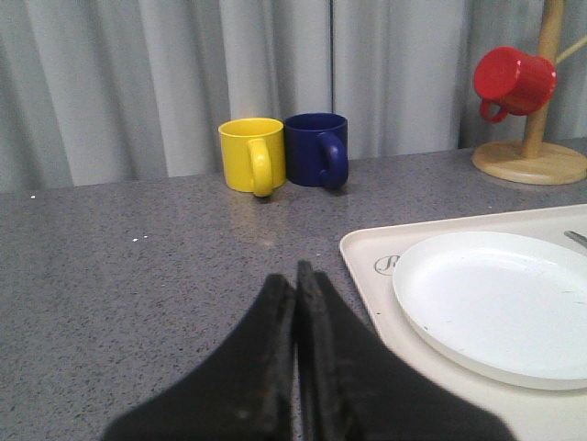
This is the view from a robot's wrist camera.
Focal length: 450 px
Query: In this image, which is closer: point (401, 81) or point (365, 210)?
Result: point (365, 210)
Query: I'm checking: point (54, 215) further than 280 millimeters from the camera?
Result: yep
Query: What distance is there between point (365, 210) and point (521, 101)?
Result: approximately 230 millimeters
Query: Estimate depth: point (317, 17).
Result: approximately 610 millimeters
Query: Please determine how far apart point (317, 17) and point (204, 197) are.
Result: approximately 288 millimeters
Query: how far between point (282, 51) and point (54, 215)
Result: approximately 381 millimeters
